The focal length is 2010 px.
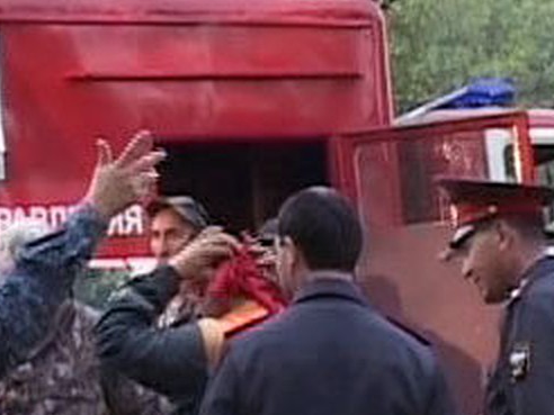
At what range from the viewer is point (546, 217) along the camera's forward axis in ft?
18.6

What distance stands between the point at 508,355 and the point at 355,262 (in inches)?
23.1

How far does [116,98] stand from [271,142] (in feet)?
2.71

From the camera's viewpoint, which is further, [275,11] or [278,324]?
[275,11]

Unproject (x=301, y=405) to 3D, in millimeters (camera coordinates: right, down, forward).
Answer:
(56, 455, 4615)

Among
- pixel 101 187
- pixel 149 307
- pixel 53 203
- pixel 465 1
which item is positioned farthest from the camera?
pixel 465 1

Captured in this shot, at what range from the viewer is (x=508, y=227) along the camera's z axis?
209 inches

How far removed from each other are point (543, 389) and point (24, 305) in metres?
1.40

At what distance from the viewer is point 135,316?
17.9 ft

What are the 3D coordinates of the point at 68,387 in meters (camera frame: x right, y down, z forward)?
(-0.60, 0.52, 5.74)

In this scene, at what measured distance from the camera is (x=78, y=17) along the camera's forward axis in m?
8.11

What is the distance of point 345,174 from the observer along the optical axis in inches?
338

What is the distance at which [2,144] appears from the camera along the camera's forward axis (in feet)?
25.6

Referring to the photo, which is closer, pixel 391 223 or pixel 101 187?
pixel 101 187

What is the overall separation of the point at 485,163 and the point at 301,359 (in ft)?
11.6

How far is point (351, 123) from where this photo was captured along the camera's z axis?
341 inches

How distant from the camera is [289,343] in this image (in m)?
4.67

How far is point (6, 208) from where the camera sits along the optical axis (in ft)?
25.4

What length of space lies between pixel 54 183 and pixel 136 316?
2505 millimetres

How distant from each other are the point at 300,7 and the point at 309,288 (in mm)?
4027

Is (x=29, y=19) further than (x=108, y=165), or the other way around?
(x=29, y=19)

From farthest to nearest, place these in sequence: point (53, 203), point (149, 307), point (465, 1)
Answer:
point (465, 1) > point (53, 203) > point (149, 307)

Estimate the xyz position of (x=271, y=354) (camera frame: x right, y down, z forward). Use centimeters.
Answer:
(-1, 34, 466)
